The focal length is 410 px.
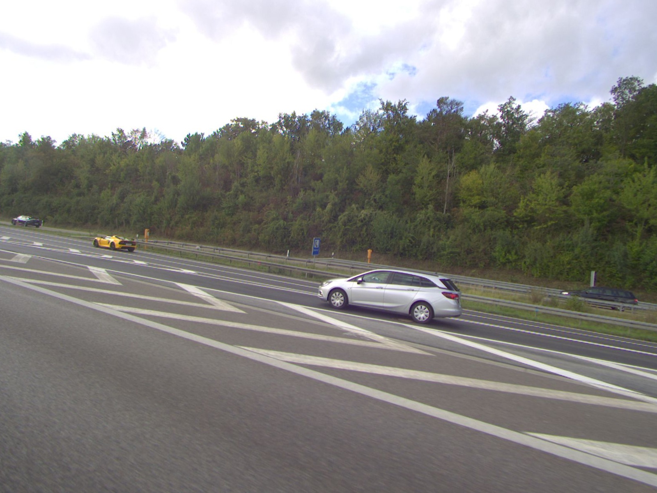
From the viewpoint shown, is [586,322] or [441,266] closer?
[586,322]

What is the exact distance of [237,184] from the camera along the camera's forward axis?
57826mm

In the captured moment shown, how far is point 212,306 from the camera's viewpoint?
10130 mm

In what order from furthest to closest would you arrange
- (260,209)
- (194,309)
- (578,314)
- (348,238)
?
1. (260,209)
2. (348,238)
3. (578,314)
4. (194,309)

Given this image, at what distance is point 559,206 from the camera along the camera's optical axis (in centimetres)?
4372

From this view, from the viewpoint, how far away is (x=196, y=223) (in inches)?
2199

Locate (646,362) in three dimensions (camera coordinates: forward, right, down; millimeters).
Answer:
(10294, 7926, 2775)

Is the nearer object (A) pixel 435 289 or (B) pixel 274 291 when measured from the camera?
(A) pixel 435 289

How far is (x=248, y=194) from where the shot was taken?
59141 mm

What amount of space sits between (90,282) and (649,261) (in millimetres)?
42086

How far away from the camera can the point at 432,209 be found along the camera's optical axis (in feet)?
148

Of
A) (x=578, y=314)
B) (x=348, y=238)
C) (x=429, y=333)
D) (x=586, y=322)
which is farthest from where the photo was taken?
(x=348, y=238)

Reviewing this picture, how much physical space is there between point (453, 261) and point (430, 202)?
24.2 ft

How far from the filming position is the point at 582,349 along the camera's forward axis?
11.2 meters

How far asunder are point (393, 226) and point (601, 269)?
19323 millimetres

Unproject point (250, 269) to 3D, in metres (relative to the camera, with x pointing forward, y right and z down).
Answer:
(29.39, -5.70, 1.65)

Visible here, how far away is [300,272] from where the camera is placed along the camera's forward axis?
3208 centimetres

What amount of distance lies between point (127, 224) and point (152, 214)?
5053 mm

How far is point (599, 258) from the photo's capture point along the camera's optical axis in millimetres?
37556

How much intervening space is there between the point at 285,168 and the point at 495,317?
44263 millimetres

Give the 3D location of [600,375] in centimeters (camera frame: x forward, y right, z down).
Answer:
(809, 535, 245)

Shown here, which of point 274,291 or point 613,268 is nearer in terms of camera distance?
point 274,291

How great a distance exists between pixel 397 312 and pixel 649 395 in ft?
20.9
